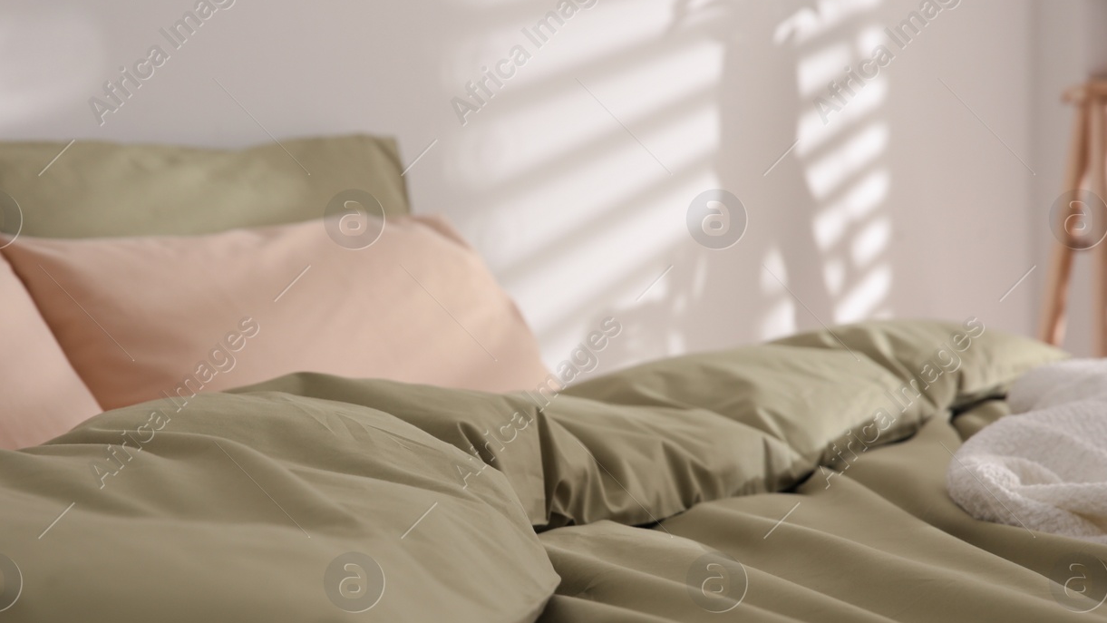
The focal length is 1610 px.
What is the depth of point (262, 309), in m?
1.697
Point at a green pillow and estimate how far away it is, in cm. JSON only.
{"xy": [136, 180], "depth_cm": 184.7}
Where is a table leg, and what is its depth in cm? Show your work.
Pixel: (1106, 246)
Edges: (1106, 103), (1106, 355)
Apparent size = 355 - 103 = 252 px
Actual size ≈ 42.0 cm
Depth = focal length × actual size / apparent size = 1610 × 42.0 / 252 = 268.3 cm
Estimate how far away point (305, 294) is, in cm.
172.8
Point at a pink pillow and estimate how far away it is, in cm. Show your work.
Pixel: (276, 309)
Edges: (33, 296), (525, 323)
Apparent size = √((525 - 33)² + (323 - 296)²) = 493 px
Actual size ≈ 52.5 cm
Depth = focal length × actual size / apparent size = 1610 × 52.5 / 493 = 171.5 cm
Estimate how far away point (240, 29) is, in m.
2.063
